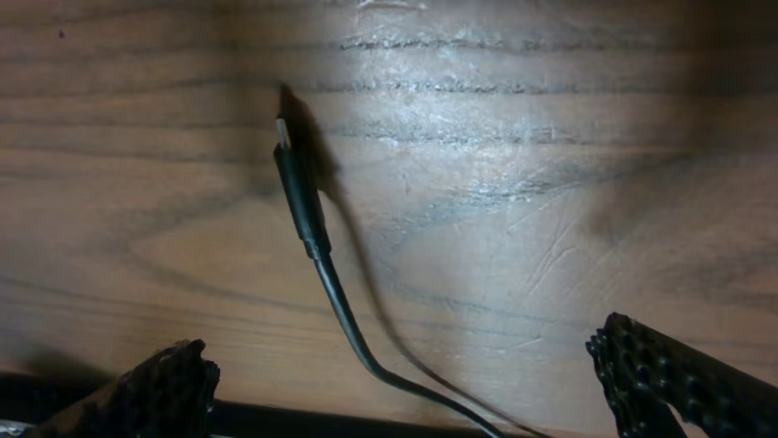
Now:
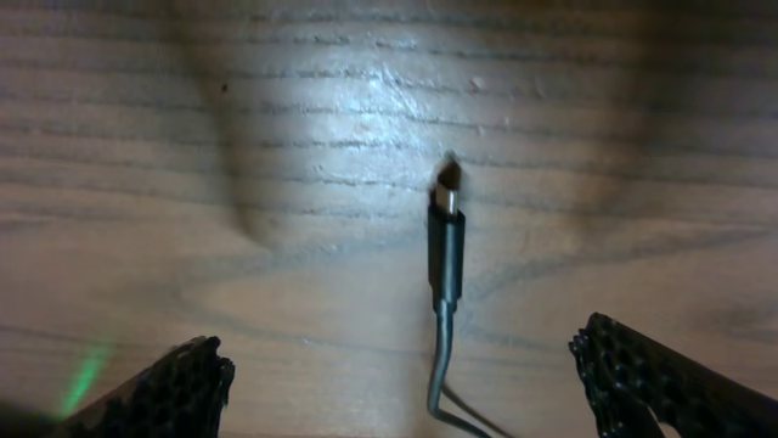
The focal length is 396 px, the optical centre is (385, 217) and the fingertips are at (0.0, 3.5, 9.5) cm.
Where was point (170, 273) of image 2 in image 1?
[112, 227]
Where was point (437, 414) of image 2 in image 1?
[402, 385]
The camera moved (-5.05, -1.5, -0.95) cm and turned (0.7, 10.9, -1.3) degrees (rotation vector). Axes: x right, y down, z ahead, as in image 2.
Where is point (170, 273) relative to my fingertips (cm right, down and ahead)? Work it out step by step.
In image 1: (112, 227)
Lens distortion: small
Corrected for the turn = (112, 227) rotated by (-0.7, -10.9, 1.3) degrees = (-18, 226)
Shift in x = -18 - 170 = -188 px
Pixels from centre = -18 - 385 = -403 px
Depth = (focal length * move right - pixels from centre * move ahead) / shift = (396 * (-5.05) - (-403) * (-0.95)) / (-188) = (-1999.8 - 382.85) / (-188) = -2382.65 / (-188) = 12.7 cm
Right of the camera = (x - centre x) * depth / focal length = (170 - 385) * 12.7 / 396 = -6.9 cm
Down from the camera = (y - centre y) * depth / focal length = (273 - 217) * 12.7 / 396 = 1.8 cm
Offset = (right, down, depth) - fingertips = (-6.9, 1.8, 12.7) - (0.0, 3.5, 9.5) = (-6.9, -1.7, 3.2) cm
Would closing now pinch that exact spot? no
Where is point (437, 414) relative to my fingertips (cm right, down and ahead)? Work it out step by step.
In image 1: (402, 385)
Lens distortion: small
Corrected for the turn = (402, 385) rotated by (-0.7, -10.9, 1.3) degrees = (322, 392)
Shift in x = 322 - 437 = -115 px
Pixels from centre = 322 - 385 = -63 px
Depth = (focal length * move right - pixels from centre * move ahead) / shift = (396 * (-5.05) - (-63) * (-0.95)) / (-115) = (-1999.8 - 59.85) / (-115) = -2059.65 / (-115) = 17.9 cm
Right of the camera = (x - centre x) * depth / focal length = (437 - 385) * 17.9 / 396 = 2.4 cm
Down from the camera = (y - centre y) * depth / focal length = (414 - 217) * 17.9 / 396 = 8.9 cm
Offset = (right, down, depth) - fingertips = (2.4, 8.9, 17.9) - (0.0, 3.5, 9.5) = (2.4, 5.4, 8.4) cm
Would closing now pinch that exact spot? no
